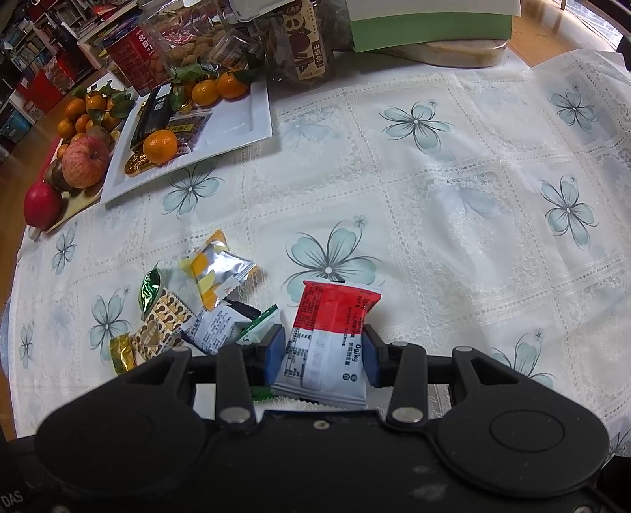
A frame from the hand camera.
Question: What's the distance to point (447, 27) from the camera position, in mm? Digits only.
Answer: 265

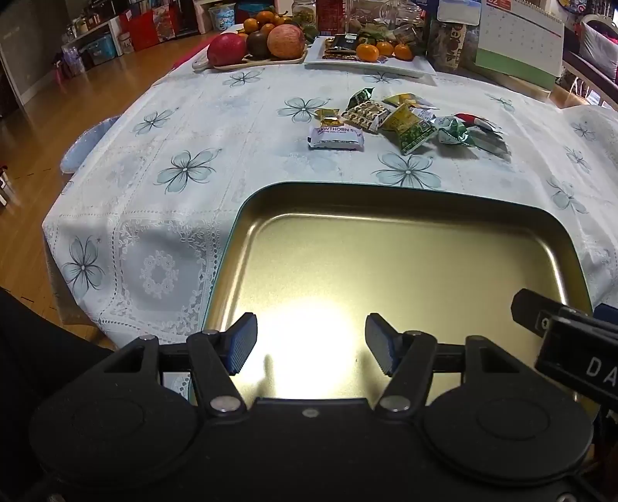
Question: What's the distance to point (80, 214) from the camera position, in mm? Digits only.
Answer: 277

